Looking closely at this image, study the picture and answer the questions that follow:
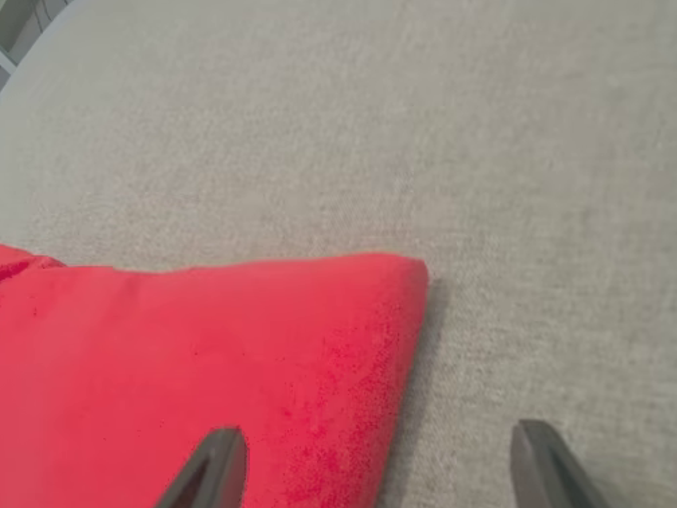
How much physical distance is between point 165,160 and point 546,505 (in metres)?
0.252

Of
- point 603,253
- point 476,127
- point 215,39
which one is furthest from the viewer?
point 215,39

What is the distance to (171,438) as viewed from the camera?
0.166m

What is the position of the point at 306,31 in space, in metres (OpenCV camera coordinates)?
(-0.012, -0.088, 0.277)

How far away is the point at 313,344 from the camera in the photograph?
15.0cm

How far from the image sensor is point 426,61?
8.36 inches

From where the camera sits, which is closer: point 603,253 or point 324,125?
point 603,253

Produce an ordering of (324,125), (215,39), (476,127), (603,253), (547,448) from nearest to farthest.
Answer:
(547,448) → (603,253) → (476,127) → (324,125) → (215,39)

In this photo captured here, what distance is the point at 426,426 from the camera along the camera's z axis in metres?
0.142

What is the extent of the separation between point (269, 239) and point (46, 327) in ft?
0.291

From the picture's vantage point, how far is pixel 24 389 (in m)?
0.227

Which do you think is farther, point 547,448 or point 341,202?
point 341,202

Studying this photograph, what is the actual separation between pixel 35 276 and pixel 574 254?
0.677 ft

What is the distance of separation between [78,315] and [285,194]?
3.18 inches

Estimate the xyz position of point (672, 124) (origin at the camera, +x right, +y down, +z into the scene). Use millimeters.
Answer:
(72, -28, 142)

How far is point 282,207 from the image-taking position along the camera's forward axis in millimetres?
221

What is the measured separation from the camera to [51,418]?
207mm

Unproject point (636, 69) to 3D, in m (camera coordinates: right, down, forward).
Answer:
(0.070, -0.043, 0.157)

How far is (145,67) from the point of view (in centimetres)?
38.1

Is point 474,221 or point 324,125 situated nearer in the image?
point 474,221

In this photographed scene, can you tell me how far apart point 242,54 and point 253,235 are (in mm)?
116

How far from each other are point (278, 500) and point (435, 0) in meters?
0.171

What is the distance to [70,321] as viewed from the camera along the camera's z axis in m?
0.226
